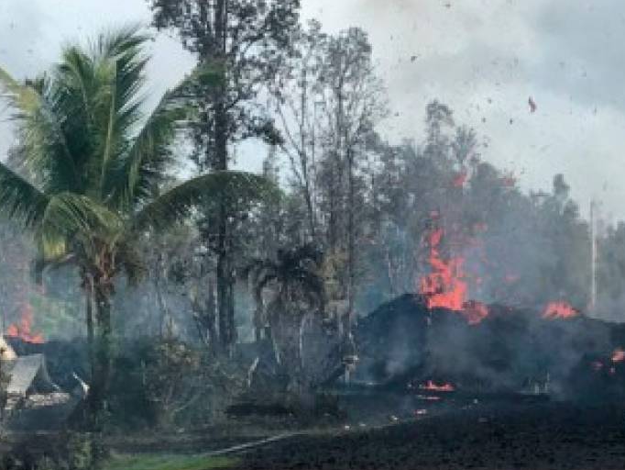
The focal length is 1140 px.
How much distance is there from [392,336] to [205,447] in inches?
998

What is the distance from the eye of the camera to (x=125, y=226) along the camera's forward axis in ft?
88.2

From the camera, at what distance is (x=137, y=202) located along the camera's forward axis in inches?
1068

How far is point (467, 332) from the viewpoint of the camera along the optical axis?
4801cm

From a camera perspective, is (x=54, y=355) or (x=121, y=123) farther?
(x=54, y=355)

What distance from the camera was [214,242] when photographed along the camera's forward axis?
4011 cm

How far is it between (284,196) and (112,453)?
787 cm

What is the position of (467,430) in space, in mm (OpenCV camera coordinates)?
(3697, 4656, 27155)

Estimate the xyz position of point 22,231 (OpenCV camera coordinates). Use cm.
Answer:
(-687, -8, 2697)

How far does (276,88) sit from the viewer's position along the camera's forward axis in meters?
49.0

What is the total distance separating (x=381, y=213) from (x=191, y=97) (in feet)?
118

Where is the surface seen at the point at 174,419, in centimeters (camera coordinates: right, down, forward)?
(-361, 481, 2968)

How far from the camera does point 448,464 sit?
64.9 feet

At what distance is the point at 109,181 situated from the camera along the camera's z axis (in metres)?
26.7

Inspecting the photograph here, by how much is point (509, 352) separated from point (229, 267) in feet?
47.3

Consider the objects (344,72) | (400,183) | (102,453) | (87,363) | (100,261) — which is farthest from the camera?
(400,183)

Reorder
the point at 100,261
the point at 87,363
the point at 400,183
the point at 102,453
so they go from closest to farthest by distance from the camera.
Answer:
the point at 102,453, the point at 100,261, the point at 87,363, the point at 400,183

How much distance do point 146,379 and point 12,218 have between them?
5974 mm

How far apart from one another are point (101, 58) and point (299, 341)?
54.9ft

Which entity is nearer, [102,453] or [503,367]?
[102,453]

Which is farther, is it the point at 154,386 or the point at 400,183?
the point at 400,183

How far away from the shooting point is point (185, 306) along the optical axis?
234ft

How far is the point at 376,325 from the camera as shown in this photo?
164 ft
